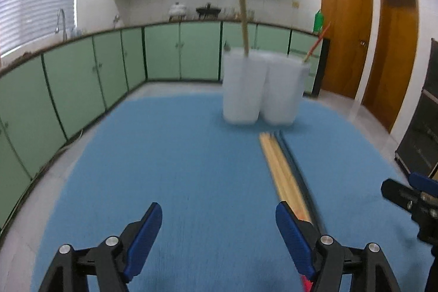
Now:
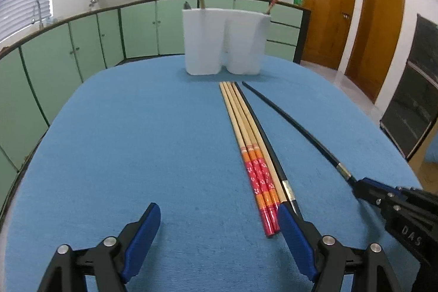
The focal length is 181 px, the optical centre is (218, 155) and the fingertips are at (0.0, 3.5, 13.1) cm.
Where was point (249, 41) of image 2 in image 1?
[288, 91]
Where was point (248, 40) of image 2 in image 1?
[287, 90]
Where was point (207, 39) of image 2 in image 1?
[248, 87]
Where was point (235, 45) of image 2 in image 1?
[274, 94]
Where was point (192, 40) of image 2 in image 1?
[232, 86]
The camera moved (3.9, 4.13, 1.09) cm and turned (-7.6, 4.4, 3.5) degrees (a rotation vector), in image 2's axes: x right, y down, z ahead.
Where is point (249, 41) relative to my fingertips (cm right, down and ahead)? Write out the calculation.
Match in image 1: (288, 91)
Lens distortion: too large to triangulate
Depth by eye ≈ 26.3 cm
Right of the camera ≈ 5.3 cm
Down from the camera ≈ -19.5 cm
From the fingertips = (right, down, depth) - fingertips = (5.3, -19.5, 26.3) - (0.0, 3.5, 13.1) = (5.3, -23.0, 13.2) cm
Between the fingers? no
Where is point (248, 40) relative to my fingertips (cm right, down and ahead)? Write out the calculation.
Match in image 1: (287, 90)
Lens distortion: too large to triangulate
Depth by eye ≈ 26.1 cm
Right of the camera ≈ 5.1 cm
Down from the camera ≈ -19.5 cm
From the fingertips = (right, down, depth) - fingertips = (5.1, -19.5, 26.1) - (0.0, 3.5, 13.1) = (5.1, -23.0, 13.0) cm
Between the fingers? no
